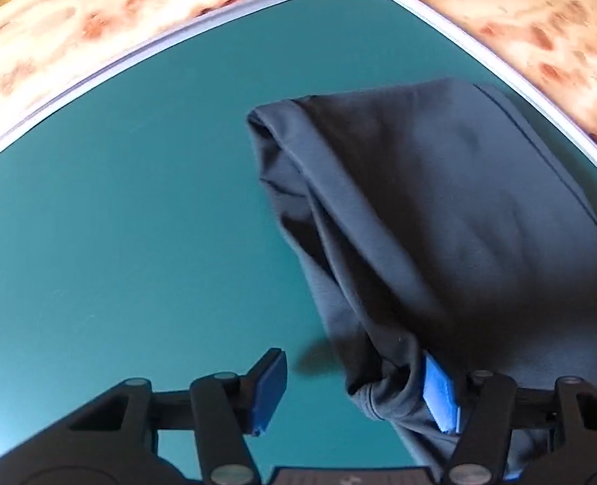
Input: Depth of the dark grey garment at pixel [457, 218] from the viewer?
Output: About 183 mm.
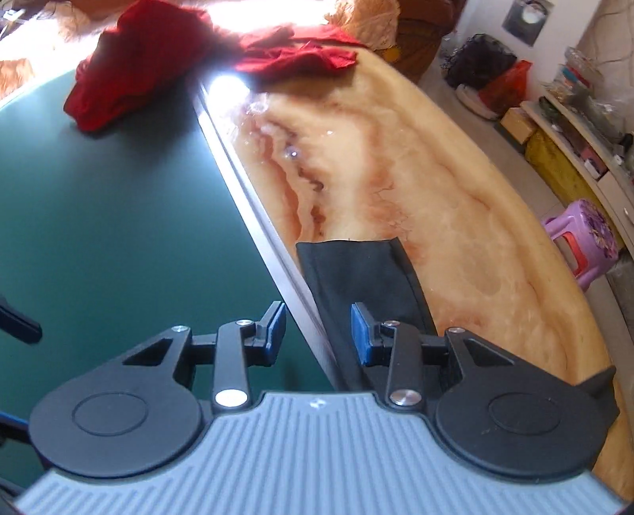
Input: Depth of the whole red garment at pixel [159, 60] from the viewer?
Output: About 231 mm.
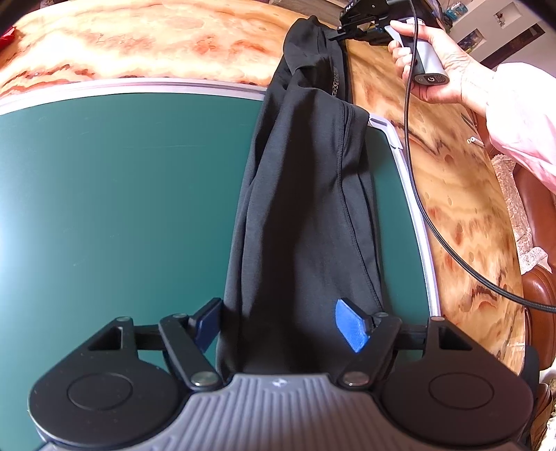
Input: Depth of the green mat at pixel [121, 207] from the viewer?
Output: About 151 mm.
